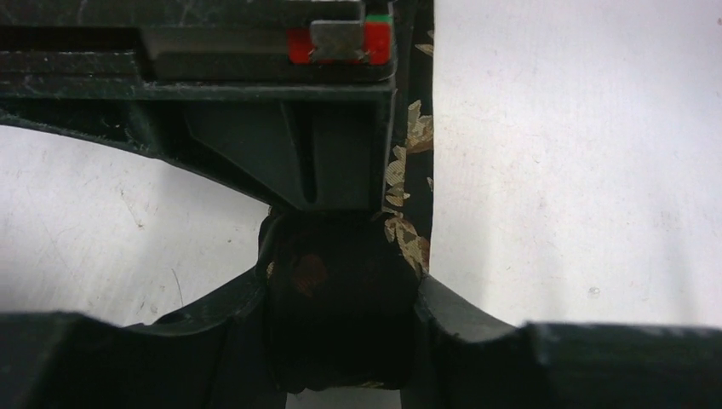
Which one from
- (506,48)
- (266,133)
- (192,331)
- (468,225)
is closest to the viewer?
(192,331)

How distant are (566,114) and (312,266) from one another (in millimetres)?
160

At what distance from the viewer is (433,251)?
15.9cm

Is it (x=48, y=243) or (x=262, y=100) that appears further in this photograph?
(x=48, y=243)

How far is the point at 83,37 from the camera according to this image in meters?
0.07

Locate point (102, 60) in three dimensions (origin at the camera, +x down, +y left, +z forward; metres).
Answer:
(-0.028, 0.048, 0.069)

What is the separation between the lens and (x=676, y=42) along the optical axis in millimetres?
208

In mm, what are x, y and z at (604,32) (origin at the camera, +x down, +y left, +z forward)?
(-100, -139, 207)

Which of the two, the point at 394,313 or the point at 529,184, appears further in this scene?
the point at 529,184

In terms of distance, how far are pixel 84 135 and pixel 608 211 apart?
0.20m

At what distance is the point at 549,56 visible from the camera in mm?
199

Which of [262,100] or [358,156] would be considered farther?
[358,156]

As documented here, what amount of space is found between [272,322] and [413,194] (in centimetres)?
7.1

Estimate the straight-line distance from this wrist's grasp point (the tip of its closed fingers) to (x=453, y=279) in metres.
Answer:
0.05

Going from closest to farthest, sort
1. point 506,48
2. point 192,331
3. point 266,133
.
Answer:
1. point 192,331
2. point 266,133
3. point 506,48

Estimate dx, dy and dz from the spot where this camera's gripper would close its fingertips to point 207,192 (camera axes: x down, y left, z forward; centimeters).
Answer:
(-2.4, 6.2, 1.2)

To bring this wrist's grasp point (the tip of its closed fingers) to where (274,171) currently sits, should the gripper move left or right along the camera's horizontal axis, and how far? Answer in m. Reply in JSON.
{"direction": "left", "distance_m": 0.019}

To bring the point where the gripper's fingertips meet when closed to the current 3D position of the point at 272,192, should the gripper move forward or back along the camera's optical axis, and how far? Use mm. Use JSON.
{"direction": "back", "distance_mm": 34}

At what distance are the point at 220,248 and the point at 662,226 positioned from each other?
20.1 cm

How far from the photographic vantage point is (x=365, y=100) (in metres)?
0.07

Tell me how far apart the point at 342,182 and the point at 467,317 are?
0.160 ft

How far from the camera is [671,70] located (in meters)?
0.20

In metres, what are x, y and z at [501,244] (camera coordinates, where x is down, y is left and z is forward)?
(0.016, -0.063, 0.162)

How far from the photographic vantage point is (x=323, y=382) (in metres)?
0.10

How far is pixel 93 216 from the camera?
155mm

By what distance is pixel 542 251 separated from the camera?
16.2cm
